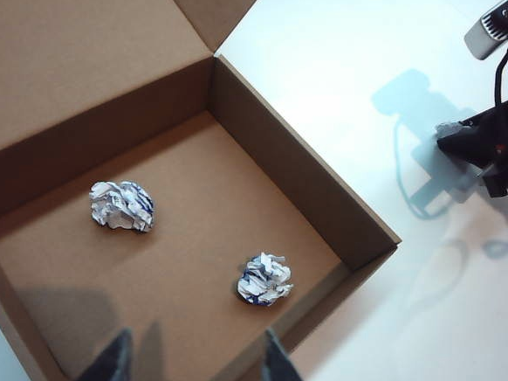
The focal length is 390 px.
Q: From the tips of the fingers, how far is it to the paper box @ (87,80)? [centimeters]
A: About 22.2cm
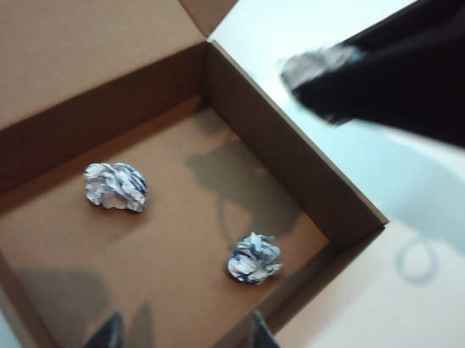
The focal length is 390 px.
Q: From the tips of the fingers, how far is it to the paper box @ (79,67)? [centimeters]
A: About 22.1cm
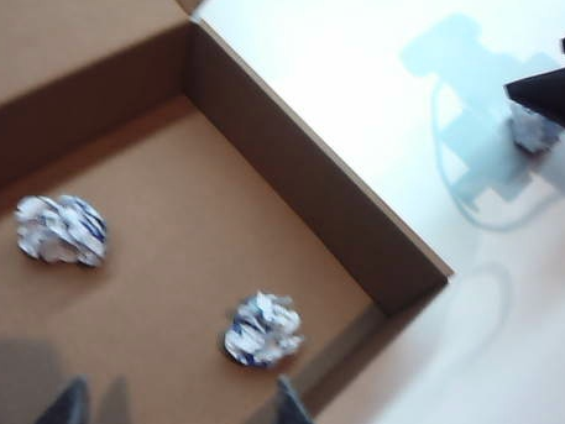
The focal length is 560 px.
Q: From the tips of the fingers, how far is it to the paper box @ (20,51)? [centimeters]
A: About 22.4cm
